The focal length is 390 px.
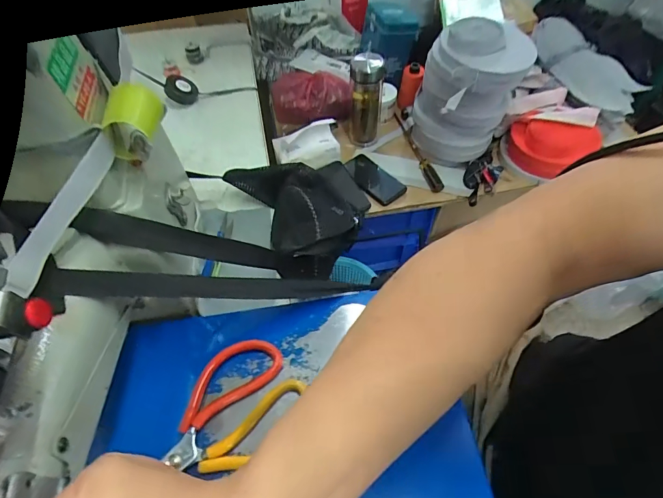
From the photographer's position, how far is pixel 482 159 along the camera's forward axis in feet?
3.250

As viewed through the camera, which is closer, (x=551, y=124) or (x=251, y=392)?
(x=251, y=392)

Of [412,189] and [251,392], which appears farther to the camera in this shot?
[412,189]

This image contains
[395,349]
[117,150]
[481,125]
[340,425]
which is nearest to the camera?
[340,425]

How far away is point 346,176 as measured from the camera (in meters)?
0.918

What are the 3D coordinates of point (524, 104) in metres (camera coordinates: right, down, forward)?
(0.532, -0.399, 1.077)

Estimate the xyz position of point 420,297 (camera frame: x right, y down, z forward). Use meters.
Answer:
(0.055, 0.030, 0.241)

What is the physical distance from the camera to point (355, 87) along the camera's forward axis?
3.031 ft

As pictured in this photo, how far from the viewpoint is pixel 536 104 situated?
1.070m

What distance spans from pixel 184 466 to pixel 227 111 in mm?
514

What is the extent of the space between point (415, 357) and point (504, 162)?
918mm

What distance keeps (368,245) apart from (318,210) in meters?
0.600

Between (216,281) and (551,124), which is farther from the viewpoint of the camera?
(551,124)

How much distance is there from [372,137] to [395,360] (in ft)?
2.826

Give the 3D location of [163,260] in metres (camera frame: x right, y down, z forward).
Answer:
(-0.155, 0.010, 0.360)

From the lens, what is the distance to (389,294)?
25.0 centimetres

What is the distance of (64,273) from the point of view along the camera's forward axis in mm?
295

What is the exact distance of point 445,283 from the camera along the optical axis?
241 mm

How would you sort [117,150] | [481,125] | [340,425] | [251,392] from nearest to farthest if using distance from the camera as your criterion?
[340,425], [117,150], [251,392], [481,125]

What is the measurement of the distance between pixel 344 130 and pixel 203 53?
0.375 m

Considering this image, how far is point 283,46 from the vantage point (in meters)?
1.217

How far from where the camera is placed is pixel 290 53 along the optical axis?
1233mm

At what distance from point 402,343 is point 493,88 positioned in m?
0.757
